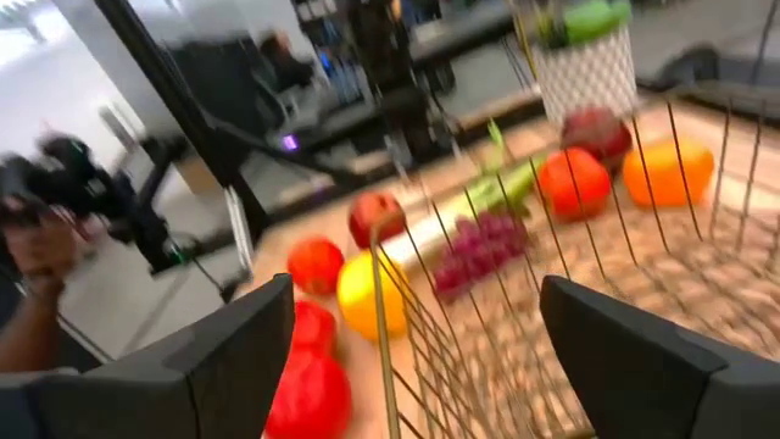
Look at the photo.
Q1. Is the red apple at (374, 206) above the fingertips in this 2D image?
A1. Yes.

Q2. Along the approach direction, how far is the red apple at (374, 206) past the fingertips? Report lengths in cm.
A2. Along where the gripper points, the separation between its tips and the red apple at (374, 206) is 38.7cm.

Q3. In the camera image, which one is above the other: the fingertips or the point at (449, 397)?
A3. In the camera image, the fingertips are above the point at (449, 397).

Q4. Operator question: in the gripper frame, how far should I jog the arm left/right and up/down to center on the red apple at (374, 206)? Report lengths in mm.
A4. In the gripper's own frame, pointing the fingers straight at the red apple at (374, 206) calls for a shift of 27mm to the left and 104mm down.

